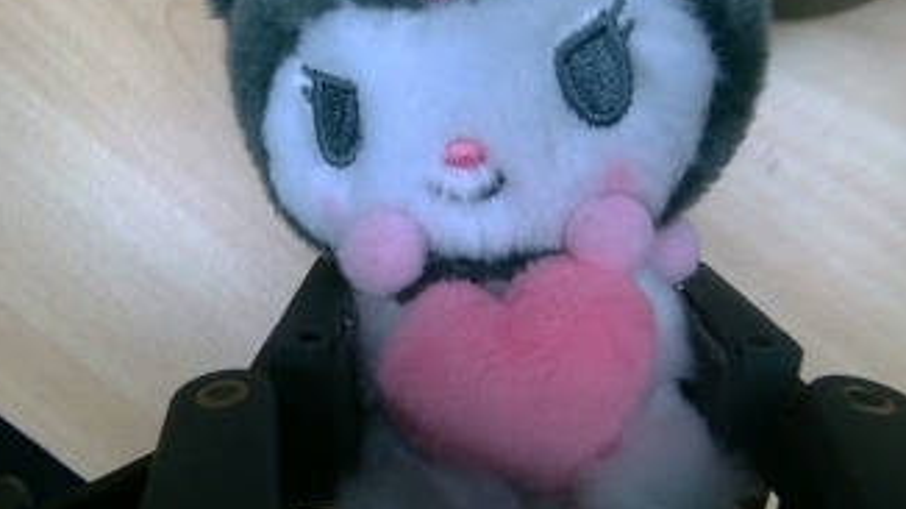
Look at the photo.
**Depth of the small stuffed toy from the viewer, in cm? Tell me briefly.**
Looks like 7.1cm.

**Can I get the width of the pink heart at (515, 374), in cm? Tell me briefly.**
Around 3.0cm, I'd say.

